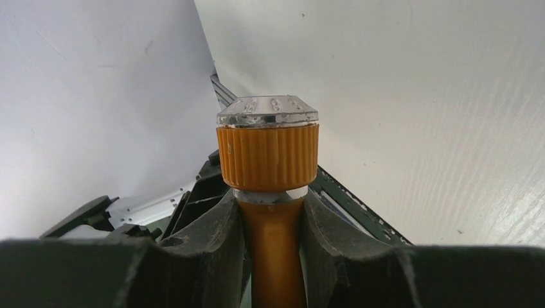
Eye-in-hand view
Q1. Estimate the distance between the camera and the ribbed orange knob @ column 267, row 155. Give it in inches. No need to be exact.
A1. Roughly 4 inches

